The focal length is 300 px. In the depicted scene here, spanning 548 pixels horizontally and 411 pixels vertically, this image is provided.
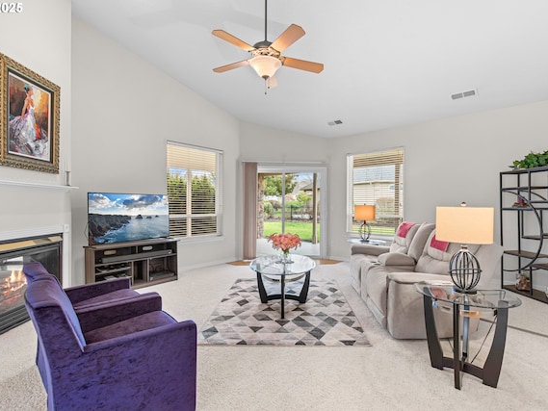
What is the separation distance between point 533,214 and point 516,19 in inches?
104

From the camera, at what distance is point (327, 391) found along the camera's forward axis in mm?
1937

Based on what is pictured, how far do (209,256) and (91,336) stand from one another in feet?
12.9

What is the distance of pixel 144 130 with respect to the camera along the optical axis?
15.8 ft

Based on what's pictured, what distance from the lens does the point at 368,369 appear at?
2169 millimetres

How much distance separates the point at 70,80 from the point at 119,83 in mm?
770

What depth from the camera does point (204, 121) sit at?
5.64 m

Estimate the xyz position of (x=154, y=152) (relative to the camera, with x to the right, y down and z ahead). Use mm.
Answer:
(-1914, -855, 4954)

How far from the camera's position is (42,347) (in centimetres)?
137

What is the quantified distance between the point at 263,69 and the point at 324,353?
2471mm

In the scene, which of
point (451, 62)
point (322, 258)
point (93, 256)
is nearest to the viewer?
point (451, 62)

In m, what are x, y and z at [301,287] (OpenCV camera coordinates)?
(0.37, 1.06, 3.89)

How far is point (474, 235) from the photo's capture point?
1959 millimetres

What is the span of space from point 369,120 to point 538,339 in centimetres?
382

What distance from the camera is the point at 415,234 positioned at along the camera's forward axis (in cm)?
379

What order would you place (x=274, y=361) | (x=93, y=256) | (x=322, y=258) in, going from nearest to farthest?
(x=274, y=361) → (x=93, y=256) → (x=322, y=258)

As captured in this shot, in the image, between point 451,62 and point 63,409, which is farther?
point 451,62

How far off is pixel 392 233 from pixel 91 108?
5238 mm

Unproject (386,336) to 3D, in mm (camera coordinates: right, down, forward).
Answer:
(1018, 1177, 2670)

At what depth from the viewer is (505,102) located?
3.99m

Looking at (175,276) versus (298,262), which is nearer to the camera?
(298,262)

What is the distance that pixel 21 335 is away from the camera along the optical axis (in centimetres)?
284
